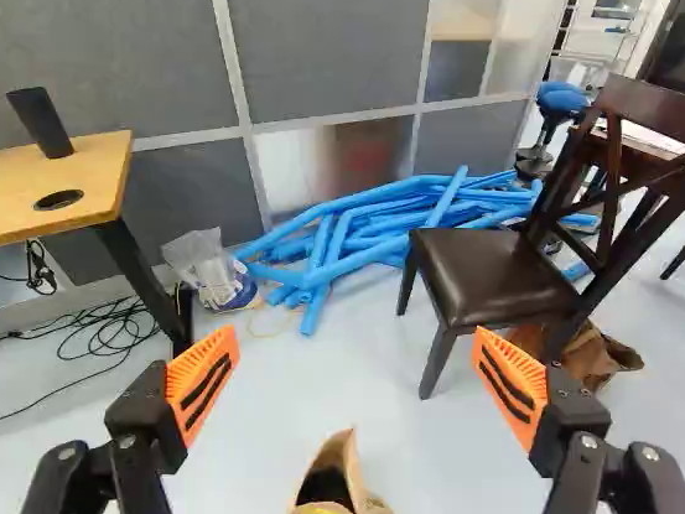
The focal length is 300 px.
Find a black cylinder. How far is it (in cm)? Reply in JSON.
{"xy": [34, 105], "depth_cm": 70.9}
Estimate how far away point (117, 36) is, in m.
0.872
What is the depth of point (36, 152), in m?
0.831
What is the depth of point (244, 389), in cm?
104.2
